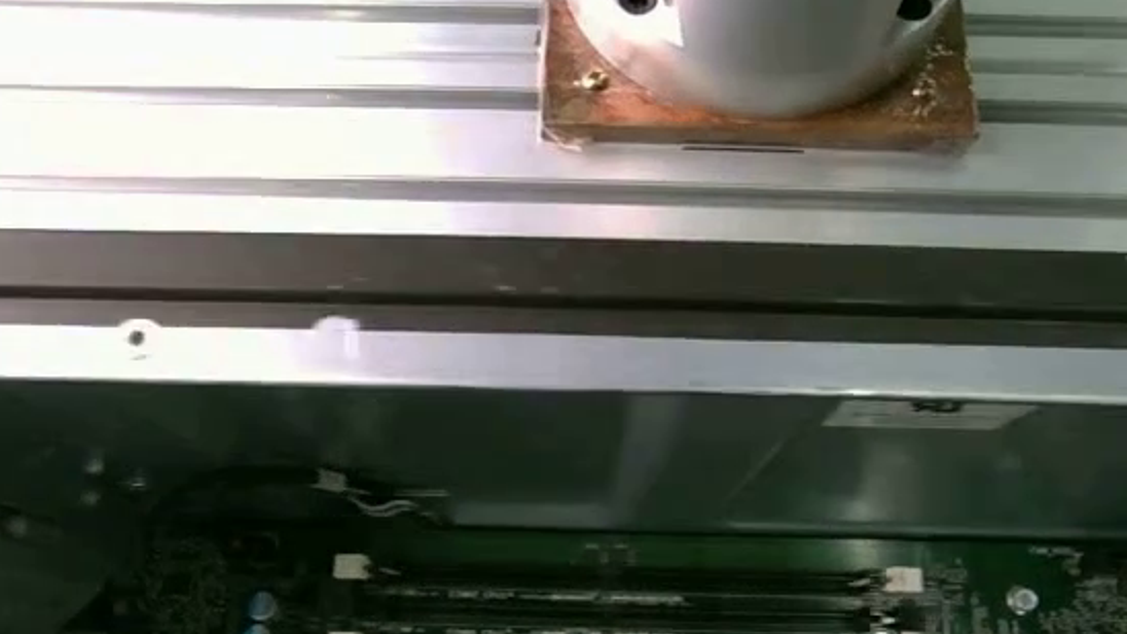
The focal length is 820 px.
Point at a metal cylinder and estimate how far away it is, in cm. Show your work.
Pixel: (733, 17)
Endpoints: (576, 20), (940, 20)
Apparent span = 940 - 576 = 364 px
Actual span ≈ 12.6 cm
Depth = focal length · actual span / apparent span = 820 · 12.6 / 364 = 28.4 cm
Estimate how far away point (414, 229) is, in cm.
29.0
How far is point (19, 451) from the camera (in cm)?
15.1
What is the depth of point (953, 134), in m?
0.290
